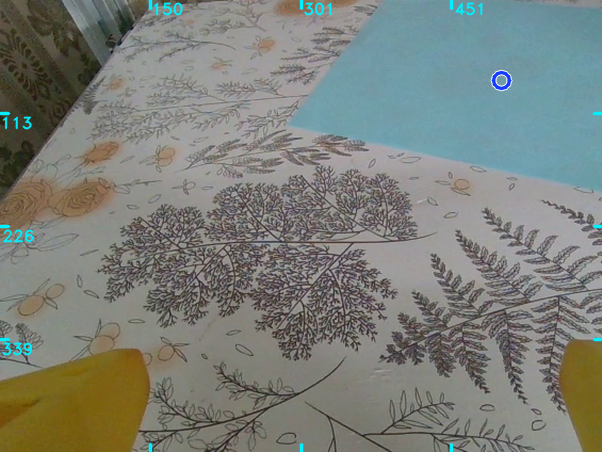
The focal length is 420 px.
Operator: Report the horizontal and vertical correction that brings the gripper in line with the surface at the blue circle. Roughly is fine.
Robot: 4 inches to the right and 1 inch up, roughly.
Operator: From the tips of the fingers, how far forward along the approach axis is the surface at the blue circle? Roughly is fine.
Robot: 8 inches ahead.
